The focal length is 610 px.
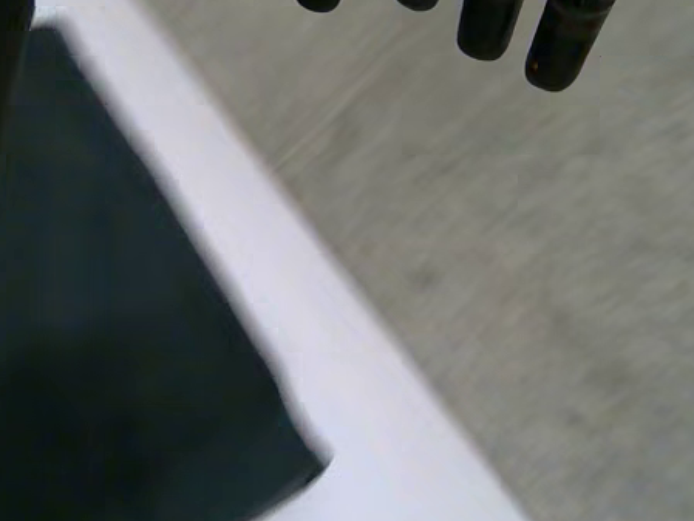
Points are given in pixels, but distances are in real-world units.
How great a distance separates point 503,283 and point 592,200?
11.9 centimetres

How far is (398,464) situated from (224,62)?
0.495 meters

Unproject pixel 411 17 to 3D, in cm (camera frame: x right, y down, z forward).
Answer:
(6.9, -25.7, 63.6)

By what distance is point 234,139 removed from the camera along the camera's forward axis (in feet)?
2.320

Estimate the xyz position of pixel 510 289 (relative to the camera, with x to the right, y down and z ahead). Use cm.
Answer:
(16.7, 2.9, 64.2)

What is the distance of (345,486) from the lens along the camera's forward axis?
45.8cm

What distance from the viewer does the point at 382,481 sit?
501mm

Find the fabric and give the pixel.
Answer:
(11, 446)

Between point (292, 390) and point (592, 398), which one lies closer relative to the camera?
point (292, 390)

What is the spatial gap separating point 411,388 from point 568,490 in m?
0.186

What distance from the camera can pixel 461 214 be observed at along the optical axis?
64.8 centimetres

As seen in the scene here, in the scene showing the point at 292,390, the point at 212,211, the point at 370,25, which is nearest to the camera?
the point at 292,390

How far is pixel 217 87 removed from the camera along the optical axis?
732 mm

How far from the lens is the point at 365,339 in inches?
25.33

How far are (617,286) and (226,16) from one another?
527mm

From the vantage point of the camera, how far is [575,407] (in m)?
0.636

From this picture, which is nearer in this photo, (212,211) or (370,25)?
(212,211)

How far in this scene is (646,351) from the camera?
605 mm
